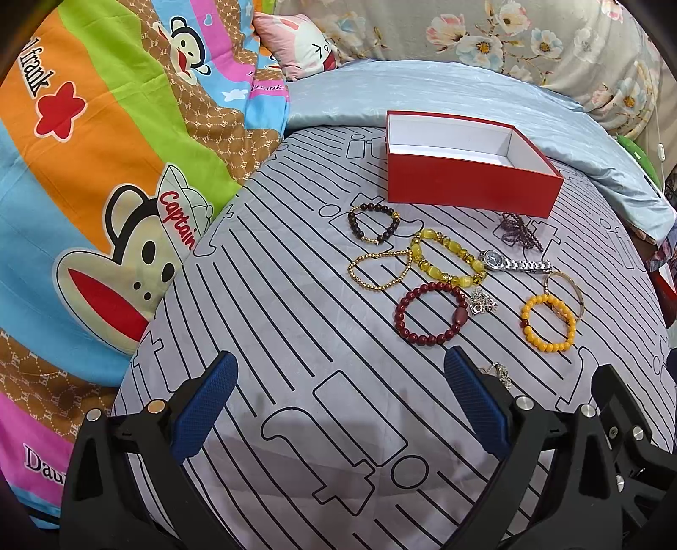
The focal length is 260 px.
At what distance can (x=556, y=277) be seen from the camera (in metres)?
0.208

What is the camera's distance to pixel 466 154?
369mm

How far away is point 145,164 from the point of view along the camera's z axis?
0.217 m

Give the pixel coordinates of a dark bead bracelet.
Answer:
[372,222]

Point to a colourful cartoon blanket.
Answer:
(106, 191)

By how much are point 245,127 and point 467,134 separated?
0.437 meters

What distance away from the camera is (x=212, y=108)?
1.282 ft

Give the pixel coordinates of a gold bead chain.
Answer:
(381,269)

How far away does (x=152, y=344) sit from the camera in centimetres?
20.8

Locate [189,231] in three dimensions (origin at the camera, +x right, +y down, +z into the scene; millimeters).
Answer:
(-194, -56, 297)

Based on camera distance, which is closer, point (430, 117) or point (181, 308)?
point (181, 308)

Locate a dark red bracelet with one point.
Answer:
(430, 313)

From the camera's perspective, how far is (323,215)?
29.7 centimetres

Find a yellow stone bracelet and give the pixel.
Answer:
[449,262]

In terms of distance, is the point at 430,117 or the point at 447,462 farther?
the point at 430,117

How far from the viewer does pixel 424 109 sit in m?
0.437

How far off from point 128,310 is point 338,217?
26.1cm

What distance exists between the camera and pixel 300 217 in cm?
29.9

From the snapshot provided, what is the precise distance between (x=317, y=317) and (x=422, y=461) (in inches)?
5.64

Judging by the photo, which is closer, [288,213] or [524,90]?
[288,213]

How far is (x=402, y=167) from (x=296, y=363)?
8.72 inches

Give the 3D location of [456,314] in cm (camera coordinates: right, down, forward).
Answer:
(9.9, 3.3, 20.1)
